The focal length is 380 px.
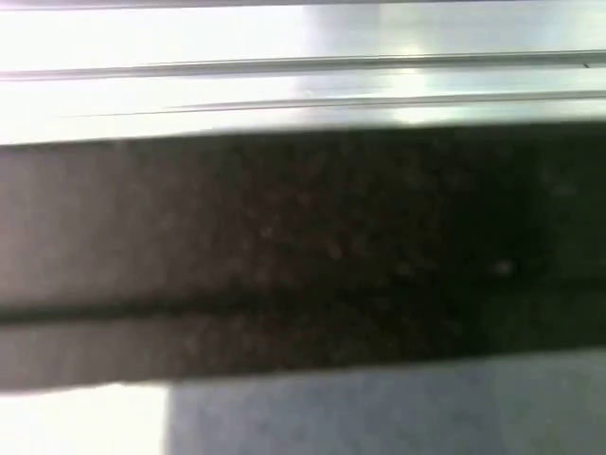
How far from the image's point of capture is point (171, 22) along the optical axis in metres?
0.193

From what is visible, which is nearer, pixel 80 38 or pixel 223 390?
pixel 223 390

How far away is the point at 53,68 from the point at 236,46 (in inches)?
3.65

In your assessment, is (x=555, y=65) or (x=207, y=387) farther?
(x=555, y=65)

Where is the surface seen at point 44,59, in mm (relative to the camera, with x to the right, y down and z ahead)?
(-131, -87, 187)

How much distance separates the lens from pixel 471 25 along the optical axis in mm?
198

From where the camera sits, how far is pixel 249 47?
7.60 inches

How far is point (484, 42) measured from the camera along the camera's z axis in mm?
197

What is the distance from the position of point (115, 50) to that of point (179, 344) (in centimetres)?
15.0

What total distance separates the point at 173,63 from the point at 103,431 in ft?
0.579

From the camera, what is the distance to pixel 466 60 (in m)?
0.196

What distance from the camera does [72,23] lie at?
190 mm

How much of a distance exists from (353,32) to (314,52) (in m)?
0.024

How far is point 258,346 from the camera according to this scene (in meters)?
0.164

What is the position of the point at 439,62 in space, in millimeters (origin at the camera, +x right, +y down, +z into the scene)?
(72, -89, 196)

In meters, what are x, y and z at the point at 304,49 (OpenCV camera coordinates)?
(0.001, -0.094, 0.194)

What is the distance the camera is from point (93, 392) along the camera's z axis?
161 millimetres

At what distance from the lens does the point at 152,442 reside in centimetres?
16.0

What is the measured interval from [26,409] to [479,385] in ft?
0.651

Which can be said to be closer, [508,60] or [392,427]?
[392,427]

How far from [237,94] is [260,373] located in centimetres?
13.5
